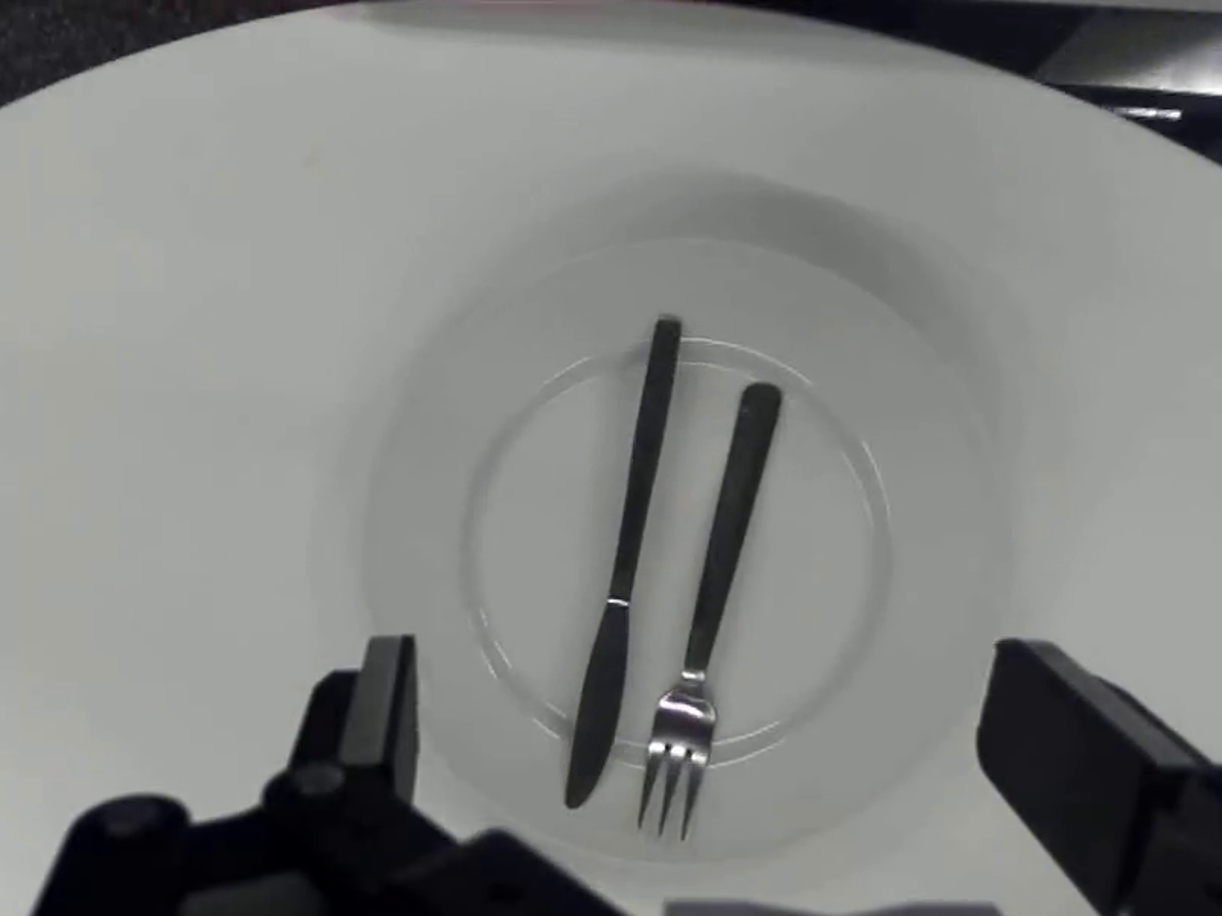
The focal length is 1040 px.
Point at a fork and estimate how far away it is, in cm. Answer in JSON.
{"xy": [684, 712], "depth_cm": 43.2}
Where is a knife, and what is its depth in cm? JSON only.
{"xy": [597, 720], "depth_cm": 43.6}
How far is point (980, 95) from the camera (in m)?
0.405
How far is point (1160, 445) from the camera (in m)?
0.405
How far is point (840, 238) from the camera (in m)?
0.419
